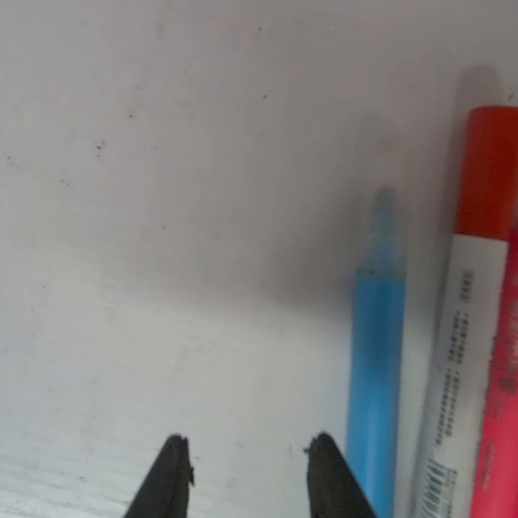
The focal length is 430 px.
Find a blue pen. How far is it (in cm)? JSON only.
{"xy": [373, 365], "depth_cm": 13.4}
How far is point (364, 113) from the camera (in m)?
0.141
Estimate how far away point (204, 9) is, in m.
0.136
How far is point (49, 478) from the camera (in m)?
0.134
